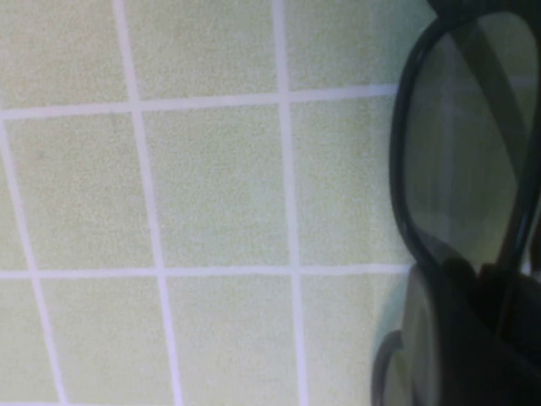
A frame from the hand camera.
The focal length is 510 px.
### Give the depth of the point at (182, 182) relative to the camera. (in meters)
Roughly 0.142 m.

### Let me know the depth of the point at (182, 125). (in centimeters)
It's about 13.7 cm away.

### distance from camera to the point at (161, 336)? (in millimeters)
About 158 mm.

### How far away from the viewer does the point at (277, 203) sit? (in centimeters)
Depth: 14.1 cm.

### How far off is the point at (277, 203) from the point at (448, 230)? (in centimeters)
About 4.6 cm apart.

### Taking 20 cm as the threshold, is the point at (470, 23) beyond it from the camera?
no

